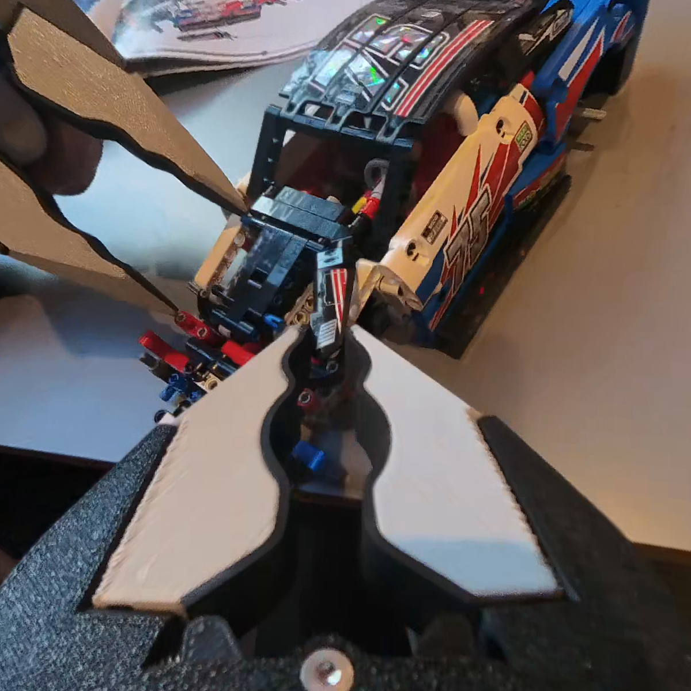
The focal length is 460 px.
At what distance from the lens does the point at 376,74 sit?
0.602ft

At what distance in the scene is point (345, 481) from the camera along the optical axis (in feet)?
0.604

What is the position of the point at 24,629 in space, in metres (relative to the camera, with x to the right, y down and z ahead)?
(-0.041, 0.036, 0.055)

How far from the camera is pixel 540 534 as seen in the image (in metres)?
0.072

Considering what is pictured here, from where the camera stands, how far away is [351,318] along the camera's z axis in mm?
154

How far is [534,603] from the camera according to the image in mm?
62

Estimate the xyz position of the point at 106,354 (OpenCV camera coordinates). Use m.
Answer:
(-0.135, 0.006, 0.257)

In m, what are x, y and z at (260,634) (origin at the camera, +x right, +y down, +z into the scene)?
(-0.047, 0.157, 0.239)

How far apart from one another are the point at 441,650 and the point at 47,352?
0.954 ft

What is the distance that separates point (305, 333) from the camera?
13.0 cm

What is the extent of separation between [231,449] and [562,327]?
152 mm

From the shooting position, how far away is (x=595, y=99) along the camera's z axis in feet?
0.791

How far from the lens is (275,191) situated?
0.652 ft

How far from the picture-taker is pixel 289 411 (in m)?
0.101

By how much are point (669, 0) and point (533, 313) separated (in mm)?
197
